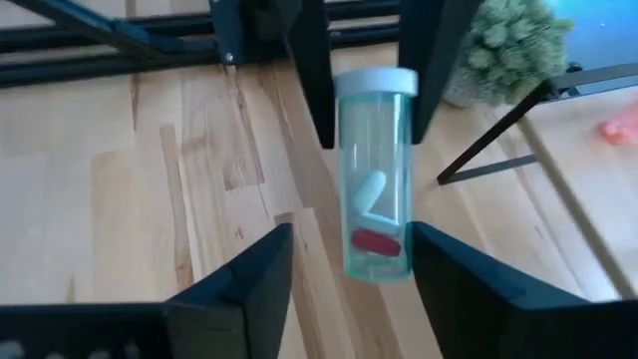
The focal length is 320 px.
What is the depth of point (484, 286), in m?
0.065
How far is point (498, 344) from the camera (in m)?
0.061
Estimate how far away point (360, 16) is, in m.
0.484
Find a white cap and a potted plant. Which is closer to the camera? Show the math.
White cap: pixel (395, 80), depth ≈ 9.6 cm
Potted plant: pixel (512, 48), depth ≈ 33.9 cm
Depths: 9.6 < 33.9
Closer: white cap
